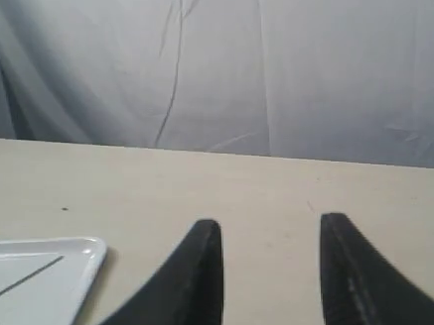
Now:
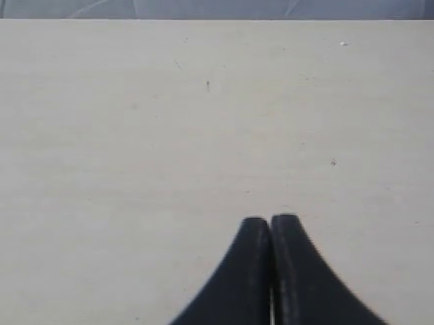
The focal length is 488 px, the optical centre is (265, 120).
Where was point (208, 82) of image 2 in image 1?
hidden
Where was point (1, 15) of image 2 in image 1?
[156, 145]
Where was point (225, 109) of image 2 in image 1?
hidden
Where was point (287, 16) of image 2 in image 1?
[416, 161]
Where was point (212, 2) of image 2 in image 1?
[341, 143]
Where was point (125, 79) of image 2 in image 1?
[262, 215]
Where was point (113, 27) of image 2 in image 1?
[253, 163]
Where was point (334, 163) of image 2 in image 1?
out of view
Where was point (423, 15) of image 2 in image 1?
out of view
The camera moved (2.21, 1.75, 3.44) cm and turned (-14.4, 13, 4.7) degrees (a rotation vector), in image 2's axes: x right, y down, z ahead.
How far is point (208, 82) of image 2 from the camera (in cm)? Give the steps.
In image 1: hidden, so can't triangulate
Depth ~ 53.0 cm
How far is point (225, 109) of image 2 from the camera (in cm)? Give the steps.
In image 1: hidden, so can't triangulate
Depth ~ 48.7 cm
